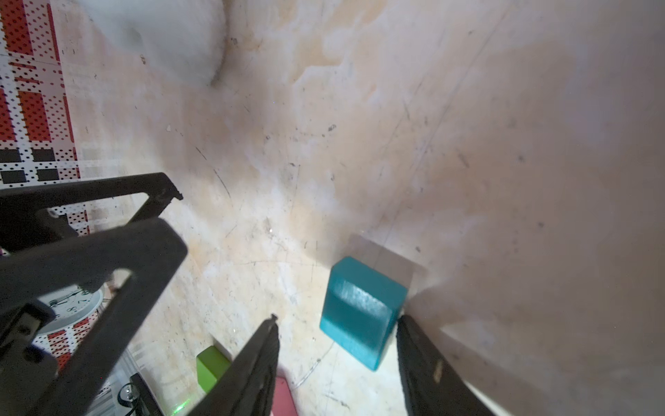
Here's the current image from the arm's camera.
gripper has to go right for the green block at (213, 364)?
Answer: No.
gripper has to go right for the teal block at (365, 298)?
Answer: Yes.
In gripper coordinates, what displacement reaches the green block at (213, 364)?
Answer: 9.9 cm left, 10.6 cm down and 5.3 cm forward.
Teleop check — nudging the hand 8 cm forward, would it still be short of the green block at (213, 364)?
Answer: No.
